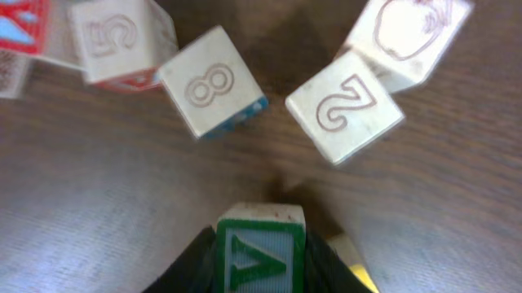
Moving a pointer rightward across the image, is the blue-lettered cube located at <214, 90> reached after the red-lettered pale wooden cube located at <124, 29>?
yes
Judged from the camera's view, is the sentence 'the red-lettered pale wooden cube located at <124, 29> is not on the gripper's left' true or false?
false
